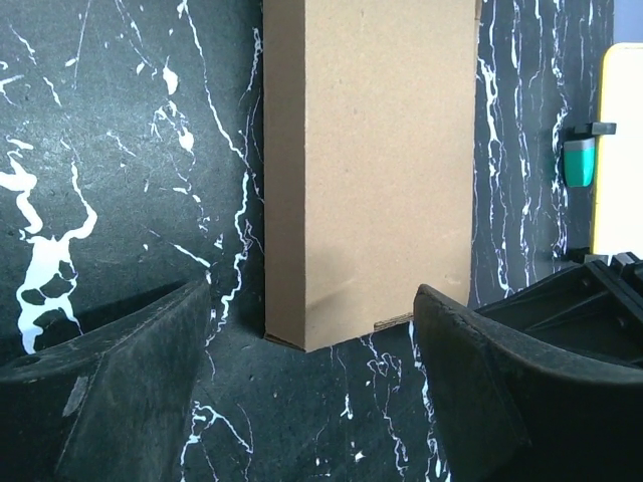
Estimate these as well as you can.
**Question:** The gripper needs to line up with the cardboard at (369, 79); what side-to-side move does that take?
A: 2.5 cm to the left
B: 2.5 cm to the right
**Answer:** B

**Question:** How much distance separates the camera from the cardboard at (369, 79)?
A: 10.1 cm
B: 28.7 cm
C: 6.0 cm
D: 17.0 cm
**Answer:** D

